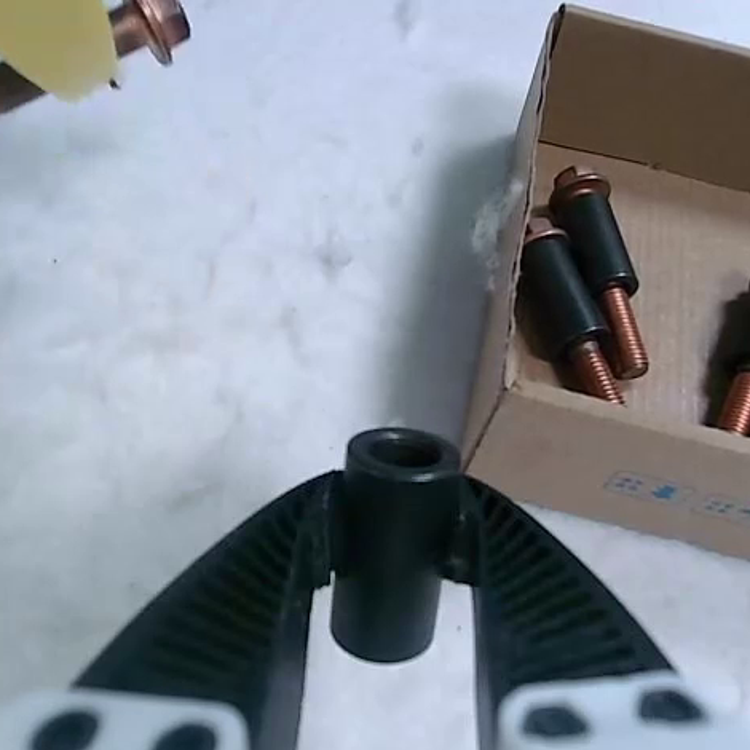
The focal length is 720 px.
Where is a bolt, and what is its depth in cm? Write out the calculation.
Pixel: (578, 200)
Edges: (584, 279), (630, 261)
Size in the image = sqrt((630 - 584)^2 + (279 - 261)^2) = 49 px
Real size ≈ 1.4 cm
Distance = focal length * real size / size in the image = 720 * 1.4 / 49 = 20.6 cm
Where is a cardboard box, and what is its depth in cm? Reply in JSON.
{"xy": [741, 158], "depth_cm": 25.3}
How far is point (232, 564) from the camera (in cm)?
10.3
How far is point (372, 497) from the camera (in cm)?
11.7
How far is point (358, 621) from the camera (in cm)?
12.6
